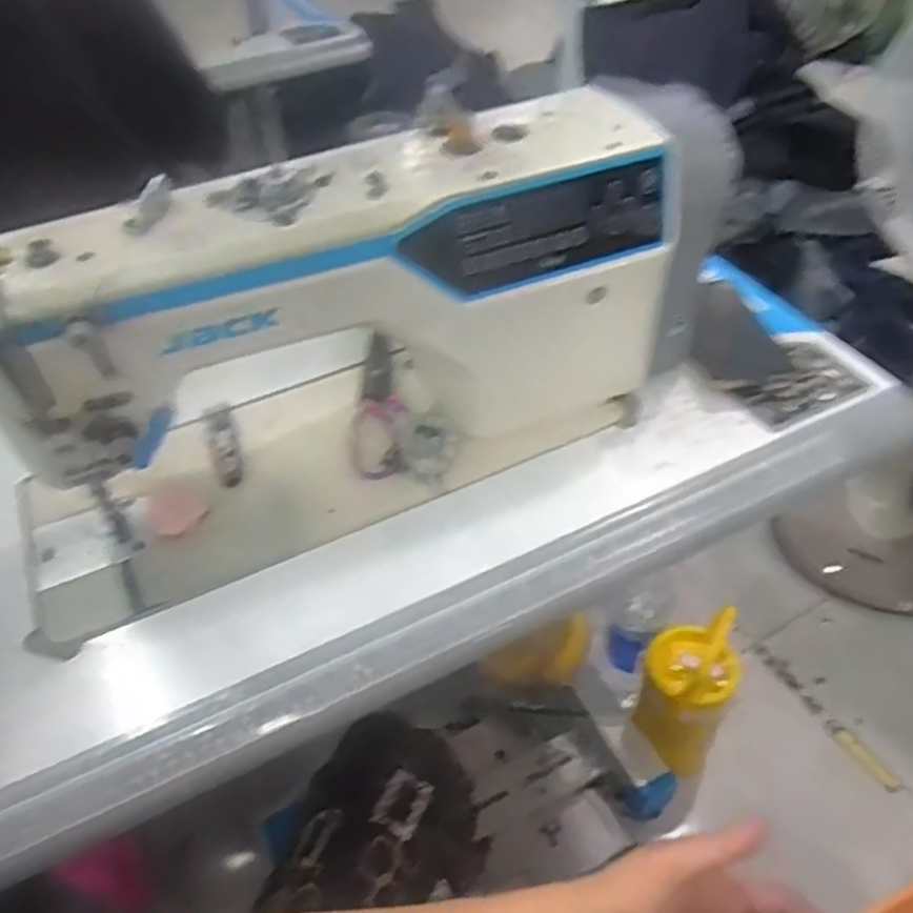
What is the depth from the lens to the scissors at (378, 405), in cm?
65.4
